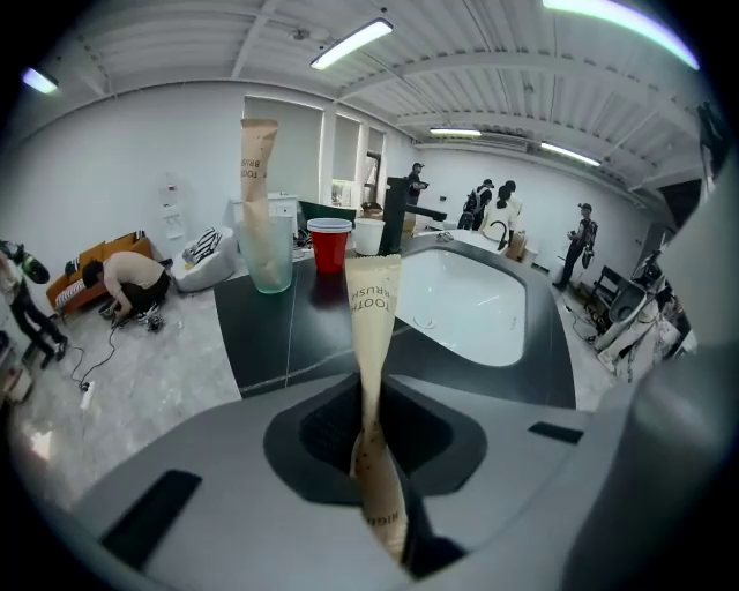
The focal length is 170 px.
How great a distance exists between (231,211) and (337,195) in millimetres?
2292

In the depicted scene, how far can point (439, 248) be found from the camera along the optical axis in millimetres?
573

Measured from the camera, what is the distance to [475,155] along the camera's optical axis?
348.3cm

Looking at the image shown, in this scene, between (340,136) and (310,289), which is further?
(340,136)

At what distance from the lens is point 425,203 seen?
501.0 centimetres

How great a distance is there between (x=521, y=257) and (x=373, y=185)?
417.0 centimetres

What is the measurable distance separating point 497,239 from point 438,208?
3342 mm

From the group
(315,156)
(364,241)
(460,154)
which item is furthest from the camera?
(460,154)

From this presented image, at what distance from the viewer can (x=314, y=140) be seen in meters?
2.565

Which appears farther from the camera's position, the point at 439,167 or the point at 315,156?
the point at 439,167

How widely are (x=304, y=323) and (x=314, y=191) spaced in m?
3.702

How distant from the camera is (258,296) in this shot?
0.236 m

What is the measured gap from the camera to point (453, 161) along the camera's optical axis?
12.897 feet

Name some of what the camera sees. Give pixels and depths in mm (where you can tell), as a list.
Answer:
- white basin (467, 306)
- black sink counter (269, 333): 184 mm
- red cup (330, 245): 296 mm
- beige paper toothbrush packet (374, 336)
- black faucet (396, 218): 402 mm
- glass (269, 257)

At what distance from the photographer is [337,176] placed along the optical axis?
3363 mm

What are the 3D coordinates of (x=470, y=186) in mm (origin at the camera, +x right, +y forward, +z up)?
(2742, 3932, 2885)

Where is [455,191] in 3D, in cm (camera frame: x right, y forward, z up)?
(243.8, 426.4, 288.3)

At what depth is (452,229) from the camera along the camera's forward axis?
425.8 cm
